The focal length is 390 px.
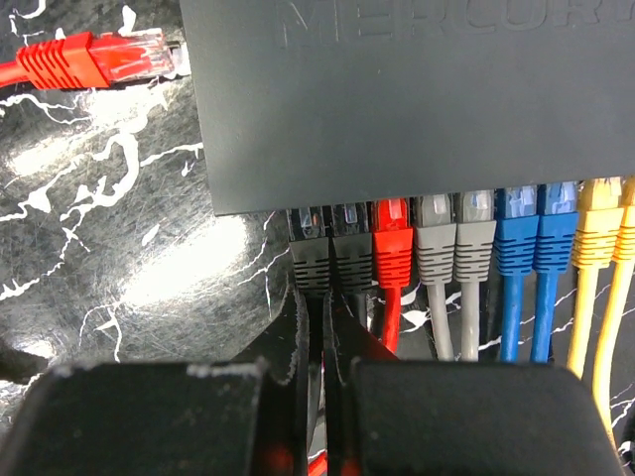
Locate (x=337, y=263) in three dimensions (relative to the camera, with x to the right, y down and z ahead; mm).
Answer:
(5, 7, 129)

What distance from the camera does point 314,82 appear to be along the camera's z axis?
10.6 centimetres

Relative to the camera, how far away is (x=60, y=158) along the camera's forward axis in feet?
0.436

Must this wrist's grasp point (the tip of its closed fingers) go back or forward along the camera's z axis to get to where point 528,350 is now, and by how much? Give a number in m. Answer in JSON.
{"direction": "forward", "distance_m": 0.018}

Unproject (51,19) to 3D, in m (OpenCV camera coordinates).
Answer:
(-0.085, -0.070, 0.121)

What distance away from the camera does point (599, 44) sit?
0.354 ft

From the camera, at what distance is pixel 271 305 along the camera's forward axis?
15.4 centimetres

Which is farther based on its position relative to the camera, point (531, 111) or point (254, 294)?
point (254, 294)

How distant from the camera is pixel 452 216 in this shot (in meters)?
0.129

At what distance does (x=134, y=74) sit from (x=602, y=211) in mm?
158

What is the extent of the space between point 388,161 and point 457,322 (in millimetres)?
82

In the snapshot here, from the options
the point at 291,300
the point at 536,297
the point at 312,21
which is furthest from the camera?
the point at 536,297

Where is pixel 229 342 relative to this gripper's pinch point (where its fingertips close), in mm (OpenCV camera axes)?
(-35, 21, 8)

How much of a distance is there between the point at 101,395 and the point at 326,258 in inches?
3.82

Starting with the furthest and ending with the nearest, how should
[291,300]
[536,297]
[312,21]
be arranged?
[536,297] → [291,300] → [312,21]

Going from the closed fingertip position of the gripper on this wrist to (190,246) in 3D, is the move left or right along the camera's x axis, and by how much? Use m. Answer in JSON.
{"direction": "left", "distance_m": 0.047}

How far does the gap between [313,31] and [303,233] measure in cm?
5.8

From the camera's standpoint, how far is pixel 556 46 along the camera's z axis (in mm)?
107

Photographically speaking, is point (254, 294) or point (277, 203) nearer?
point (277, 203)

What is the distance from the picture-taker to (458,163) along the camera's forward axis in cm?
11.5

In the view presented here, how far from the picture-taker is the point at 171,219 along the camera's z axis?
0.142 meters

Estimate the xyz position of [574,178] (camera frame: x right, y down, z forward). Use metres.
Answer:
(0.078, -0.020, 0.119)

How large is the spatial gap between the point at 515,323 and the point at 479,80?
91 millimetres

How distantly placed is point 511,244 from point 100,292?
0.497 ft

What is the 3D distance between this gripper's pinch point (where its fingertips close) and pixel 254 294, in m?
0.024

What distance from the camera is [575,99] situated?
112 mm

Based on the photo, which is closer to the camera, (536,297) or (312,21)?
(312,21)
